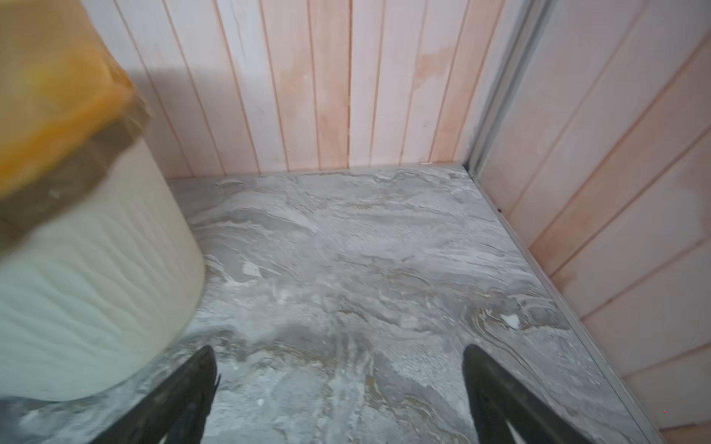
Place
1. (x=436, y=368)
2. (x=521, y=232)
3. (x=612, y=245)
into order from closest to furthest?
(x=436, y=368)
(x=612, y=245)
(x=521, y=232)

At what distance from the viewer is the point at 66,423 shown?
251 mm

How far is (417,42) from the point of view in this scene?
1.379 ft

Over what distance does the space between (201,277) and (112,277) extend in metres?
0.14

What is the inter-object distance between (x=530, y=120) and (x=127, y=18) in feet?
2.18

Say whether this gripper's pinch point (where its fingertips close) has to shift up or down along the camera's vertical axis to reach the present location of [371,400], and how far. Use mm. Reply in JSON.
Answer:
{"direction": "down", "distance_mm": 130}

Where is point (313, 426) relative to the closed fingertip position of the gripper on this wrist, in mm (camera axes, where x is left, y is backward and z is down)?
(23, -154, 145)

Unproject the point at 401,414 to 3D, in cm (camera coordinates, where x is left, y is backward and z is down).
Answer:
(-6.6, -25.3, 18.9)

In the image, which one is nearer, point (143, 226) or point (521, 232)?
point (143, 226)

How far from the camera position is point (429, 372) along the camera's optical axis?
0.912 feet

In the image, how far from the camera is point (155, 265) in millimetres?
252

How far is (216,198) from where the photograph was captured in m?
0.48

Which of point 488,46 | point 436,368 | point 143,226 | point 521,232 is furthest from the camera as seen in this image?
point 521,232

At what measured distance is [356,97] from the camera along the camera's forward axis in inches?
18.68

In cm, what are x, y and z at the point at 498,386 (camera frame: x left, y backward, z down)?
(-4.9, -7.6, 4.8)

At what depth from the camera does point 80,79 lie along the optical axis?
0.17m

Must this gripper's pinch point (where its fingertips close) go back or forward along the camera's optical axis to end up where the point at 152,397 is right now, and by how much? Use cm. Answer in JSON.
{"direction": "back", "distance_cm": 2.8}

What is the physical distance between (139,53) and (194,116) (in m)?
0.11

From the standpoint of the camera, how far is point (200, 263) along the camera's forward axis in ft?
1.15

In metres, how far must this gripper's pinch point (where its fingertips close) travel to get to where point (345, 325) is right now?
0.23

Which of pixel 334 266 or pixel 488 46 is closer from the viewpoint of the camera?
pixel 334 266

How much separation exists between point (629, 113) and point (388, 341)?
380 mm

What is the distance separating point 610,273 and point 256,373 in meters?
0.46

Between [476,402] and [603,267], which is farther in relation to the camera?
[603,267]

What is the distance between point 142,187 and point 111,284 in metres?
0.08

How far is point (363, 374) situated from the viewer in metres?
0.28

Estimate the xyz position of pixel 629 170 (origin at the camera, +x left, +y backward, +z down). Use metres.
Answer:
(-0.348, -0.296, -0.053)
